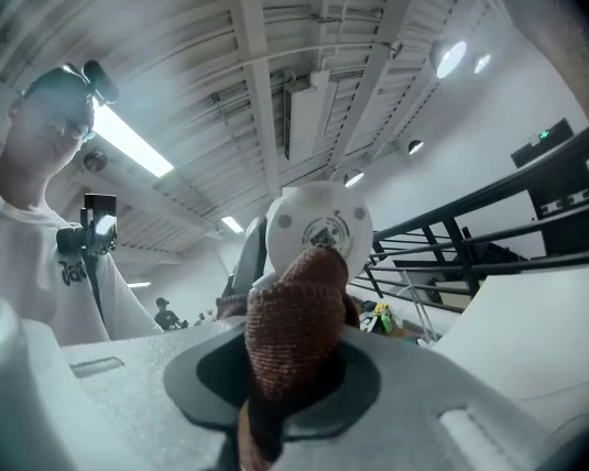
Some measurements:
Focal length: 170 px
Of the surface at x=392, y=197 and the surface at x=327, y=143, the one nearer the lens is the surface at x=327, y=143.
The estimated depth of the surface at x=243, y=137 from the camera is 2.12 m.
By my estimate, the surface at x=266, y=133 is 1.91 m from the camera.
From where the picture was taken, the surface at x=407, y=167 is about 5.36 m away.
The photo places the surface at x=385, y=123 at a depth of 3.98 m.
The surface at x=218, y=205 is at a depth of 3.46 m.
